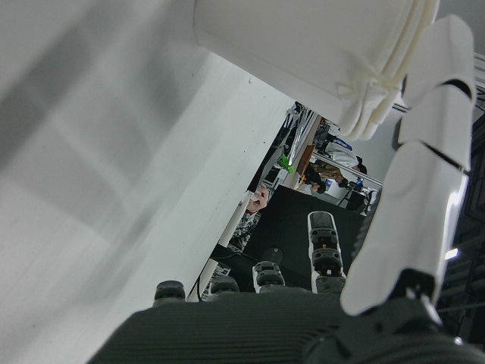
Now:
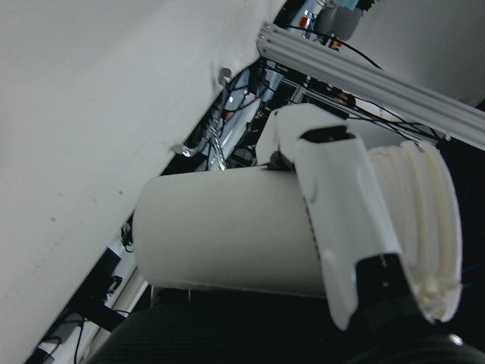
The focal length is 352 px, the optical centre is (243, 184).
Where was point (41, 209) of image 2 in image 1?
[244, 140]
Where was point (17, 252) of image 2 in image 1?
[228, 171]
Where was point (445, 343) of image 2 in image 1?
on the gripper
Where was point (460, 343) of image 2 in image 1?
on the gripper
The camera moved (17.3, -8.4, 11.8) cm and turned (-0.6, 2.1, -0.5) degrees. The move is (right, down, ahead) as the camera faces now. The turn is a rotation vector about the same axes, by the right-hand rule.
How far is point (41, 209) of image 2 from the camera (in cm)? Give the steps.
Same point in image 1: (244, 140)
Lens distortion: small
Corrected for the turn = (244, 140) rotated by (0.6, -2.1, 0.5) degrees = (231, 136)
Parallax in x = 231 - 41 = 190 px
Pixels from centre = 231 - 243 = -12 px
Depth = (focal length * move right - pixels from centre * move ahead) / parallax = (352 * 17.3 - (-12) * 11.8) / 190 = (6089.6 - (-141.6)) / 190 = 6231.2 / 190 = 32.8 cm
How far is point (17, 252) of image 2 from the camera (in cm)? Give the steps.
Same point in image 1: (228, 171)
Lens distortion: small
Corrected for the turn = (228, 171) rotated by (0.6, -2.1, 0.5) degrees = (215, 167)
Parallax in x = 215 - 17 = 198 px
Pixels from centre = 215 - 243 = -28 px
Depth = (focal length * move right - pixels from centre * move ahead) / parallax = (352 * 17.3 - (-28) * 11.8) / 198 = (6089.6 - (-330.4)) / 198 = 6420 / 198 = 32.4 cm
